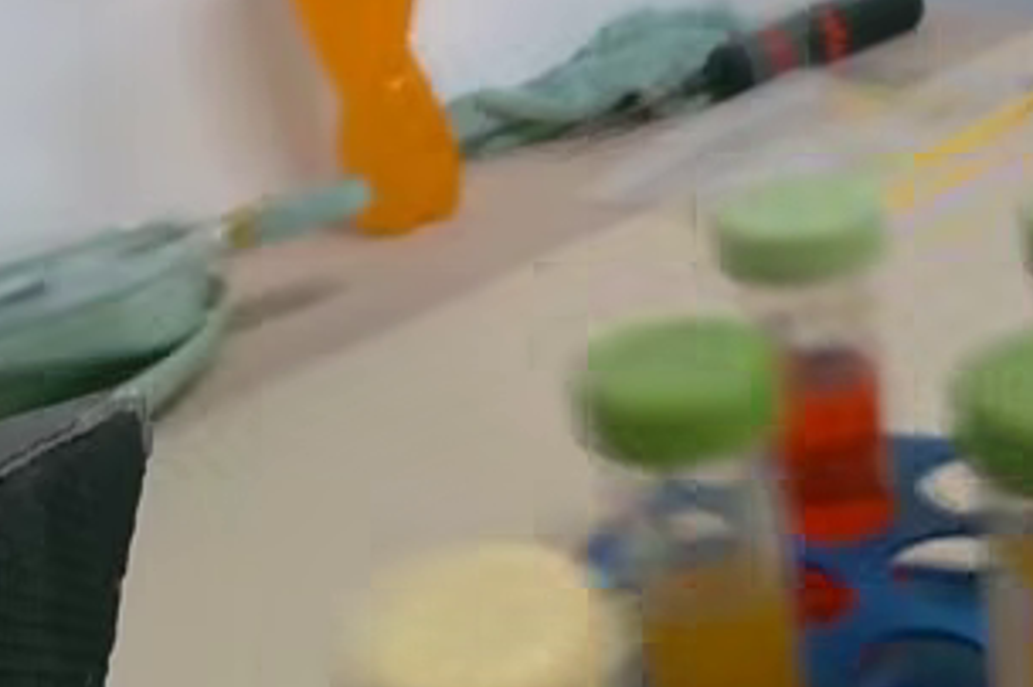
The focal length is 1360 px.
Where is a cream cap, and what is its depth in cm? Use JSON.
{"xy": [484, 664], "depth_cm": 16.6}
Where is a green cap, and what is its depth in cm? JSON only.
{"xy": [677, 392], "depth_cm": 21.9}
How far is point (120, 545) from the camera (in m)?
0.096
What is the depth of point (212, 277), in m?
0.585
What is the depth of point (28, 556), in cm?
7.9
